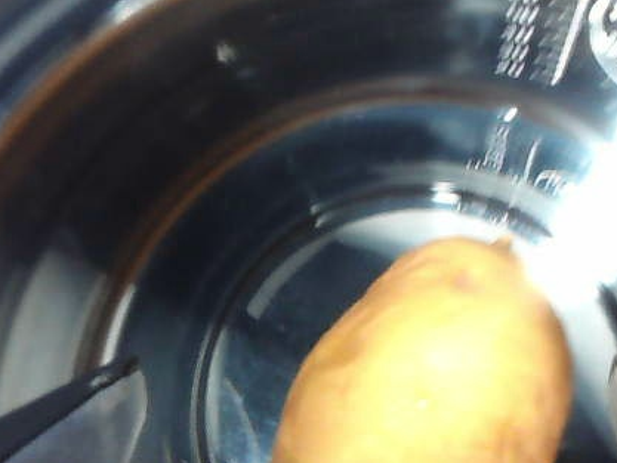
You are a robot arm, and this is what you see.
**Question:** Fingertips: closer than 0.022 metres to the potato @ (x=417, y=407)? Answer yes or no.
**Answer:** Yes.

